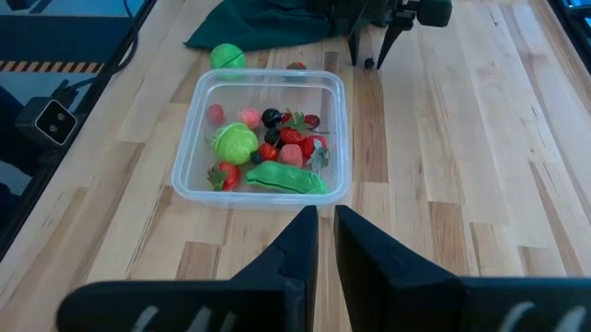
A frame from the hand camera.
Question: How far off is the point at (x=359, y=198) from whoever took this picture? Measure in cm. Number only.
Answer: 34.4

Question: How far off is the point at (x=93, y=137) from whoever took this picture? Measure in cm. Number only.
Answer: 38.6

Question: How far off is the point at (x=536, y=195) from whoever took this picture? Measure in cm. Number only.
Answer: 34.9

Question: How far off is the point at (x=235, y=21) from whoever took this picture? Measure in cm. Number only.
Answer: 48.7

